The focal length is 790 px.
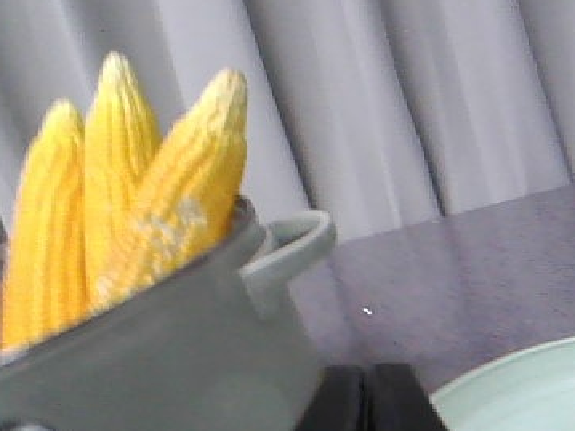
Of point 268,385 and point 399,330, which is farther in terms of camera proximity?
point 399,330

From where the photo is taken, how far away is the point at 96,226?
1.423 ft

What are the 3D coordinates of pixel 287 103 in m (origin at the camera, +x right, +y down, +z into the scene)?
(0.000, -0.110, 0.783)

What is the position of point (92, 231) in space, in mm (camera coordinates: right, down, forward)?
(-103, 9, 437)

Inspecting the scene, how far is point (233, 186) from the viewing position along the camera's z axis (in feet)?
1.267

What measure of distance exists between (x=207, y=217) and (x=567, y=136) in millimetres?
487

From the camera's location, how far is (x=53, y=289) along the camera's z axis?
0.431 m

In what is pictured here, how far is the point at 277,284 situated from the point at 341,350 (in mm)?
221

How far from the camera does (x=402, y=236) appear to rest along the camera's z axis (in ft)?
2.491

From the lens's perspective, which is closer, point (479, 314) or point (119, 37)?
point (479, 314)

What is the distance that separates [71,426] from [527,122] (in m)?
0.569

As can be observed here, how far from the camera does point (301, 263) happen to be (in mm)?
341

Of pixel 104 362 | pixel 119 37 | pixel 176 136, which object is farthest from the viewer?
pixel 119 37

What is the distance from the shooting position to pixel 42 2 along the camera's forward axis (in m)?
0.793

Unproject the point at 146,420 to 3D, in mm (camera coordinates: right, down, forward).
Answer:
(-51, 74, 295)

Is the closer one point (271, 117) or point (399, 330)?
point (399, 330)

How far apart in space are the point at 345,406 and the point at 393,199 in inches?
27.25

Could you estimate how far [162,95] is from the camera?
80.8cm

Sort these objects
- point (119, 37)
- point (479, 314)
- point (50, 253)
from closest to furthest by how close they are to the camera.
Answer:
point (50, 253) < point (479, 314) < point (119, 37)

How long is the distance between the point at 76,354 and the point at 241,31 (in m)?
0.521

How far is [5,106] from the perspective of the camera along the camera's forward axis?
0.831m

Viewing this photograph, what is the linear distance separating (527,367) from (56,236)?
0.258 metres

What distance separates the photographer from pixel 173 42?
77.7 cm
